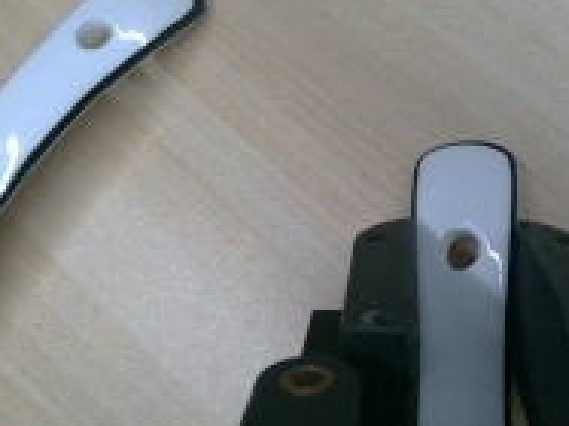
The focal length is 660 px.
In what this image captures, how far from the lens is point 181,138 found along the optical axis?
0.424 ft

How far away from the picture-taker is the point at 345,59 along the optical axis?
0.122 meters

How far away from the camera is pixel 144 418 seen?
122 millimetres

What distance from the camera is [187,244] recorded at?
0.125m

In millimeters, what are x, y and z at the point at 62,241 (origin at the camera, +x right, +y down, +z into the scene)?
(-41, 6, 133)

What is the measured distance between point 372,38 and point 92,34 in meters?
0.051

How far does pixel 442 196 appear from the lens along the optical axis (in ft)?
0.302

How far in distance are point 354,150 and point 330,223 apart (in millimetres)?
14

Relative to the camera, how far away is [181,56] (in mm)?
132

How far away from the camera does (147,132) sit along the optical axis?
131 mm

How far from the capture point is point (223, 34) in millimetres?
130

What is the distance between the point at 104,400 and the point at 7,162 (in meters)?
0.045

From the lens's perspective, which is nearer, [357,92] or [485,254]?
[485,254]

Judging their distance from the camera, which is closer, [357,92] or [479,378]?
[479,378]

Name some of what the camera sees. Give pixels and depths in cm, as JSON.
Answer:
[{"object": "white spoon", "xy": [460, 363], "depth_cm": 8.4}]

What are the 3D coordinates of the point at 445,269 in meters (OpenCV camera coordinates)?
(0.022, 0.008, 0.087)

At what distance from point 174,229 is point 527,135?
0.066m

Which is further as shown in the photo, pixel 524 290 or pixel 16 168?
pixel 16 168
